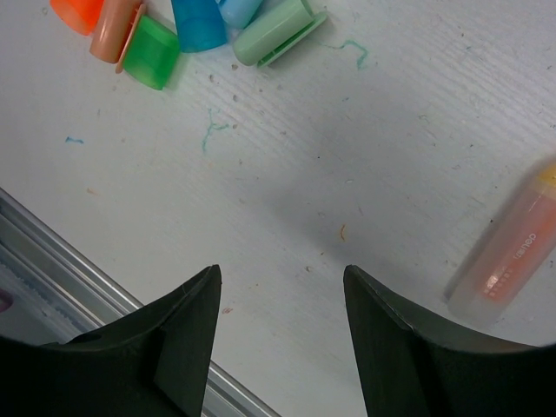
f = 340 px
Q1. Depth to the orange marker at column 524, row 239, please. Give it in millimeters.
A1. The orange marker at column 524, row 239 sits about 152 mm away.

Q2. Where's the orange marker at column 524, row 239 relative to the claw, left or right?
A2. My answer: right.

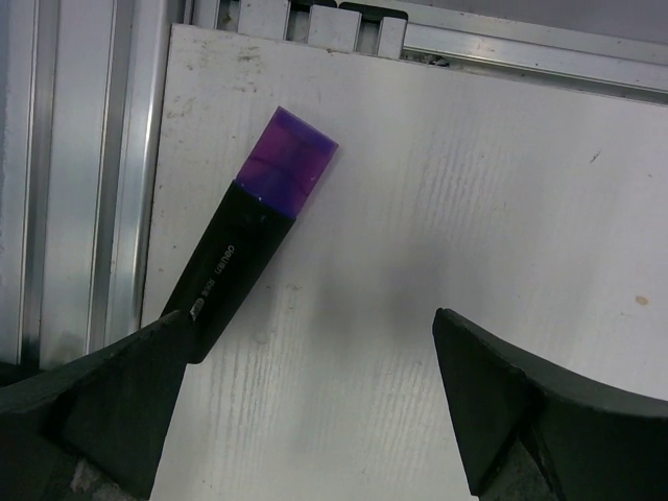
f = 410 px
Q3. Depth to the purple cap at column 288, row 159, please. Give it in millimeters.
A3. The purple cap at column 288, row 159 sits about 144 mm away.

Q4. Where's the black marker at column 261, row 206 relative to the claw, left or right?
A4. My answer: left.

